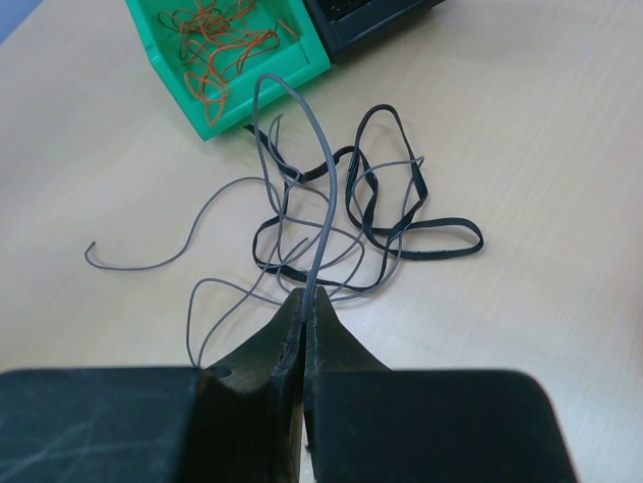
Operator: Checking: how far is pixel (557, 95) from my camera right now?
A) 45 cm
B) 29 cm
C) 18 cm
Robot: B
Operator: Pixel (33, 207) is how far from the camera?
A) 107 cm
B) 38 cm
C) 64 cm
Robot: B
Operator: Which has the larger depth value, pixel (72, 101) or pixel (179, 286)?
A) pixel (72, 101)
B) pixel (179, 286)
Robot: A
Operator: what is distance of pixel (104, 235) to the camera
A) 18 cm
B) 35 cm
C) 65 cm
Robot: B
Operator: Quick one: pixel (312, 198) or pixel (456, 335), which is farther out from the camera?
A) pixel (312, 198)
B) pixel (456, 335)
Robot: A
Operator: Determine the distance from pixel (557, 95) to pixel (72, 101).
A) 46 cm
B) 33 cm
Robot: A
